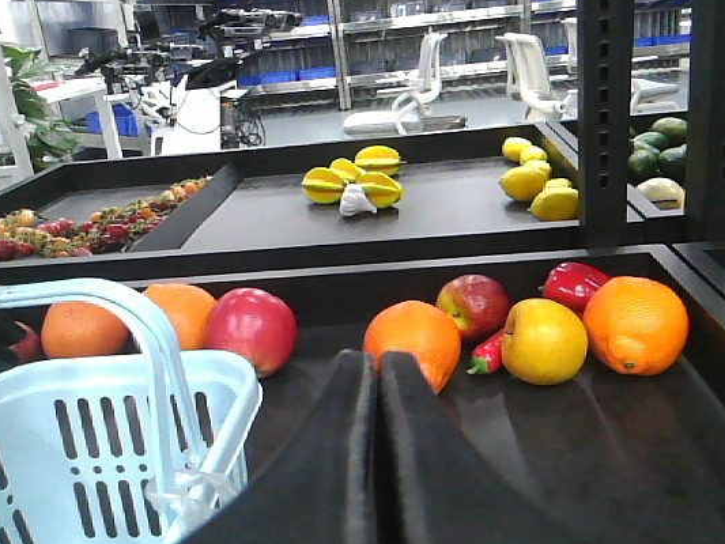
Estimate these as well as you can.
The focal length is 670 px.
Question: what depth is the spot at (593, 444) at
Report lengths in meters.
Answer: 0.563 meters

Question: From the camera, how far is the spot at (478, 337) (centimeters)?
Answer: 71.8 centimeters

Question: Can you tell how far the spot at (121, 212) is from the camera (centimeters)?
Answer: 130.6 centimeters

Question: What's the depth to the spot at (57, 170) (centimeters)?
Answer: 157.0 centimeters

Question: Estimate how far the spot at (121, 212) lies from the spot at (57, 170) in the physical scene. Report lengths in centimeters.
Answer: 37.6 centimeters

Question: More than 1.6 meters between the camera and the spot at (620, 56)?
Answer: no

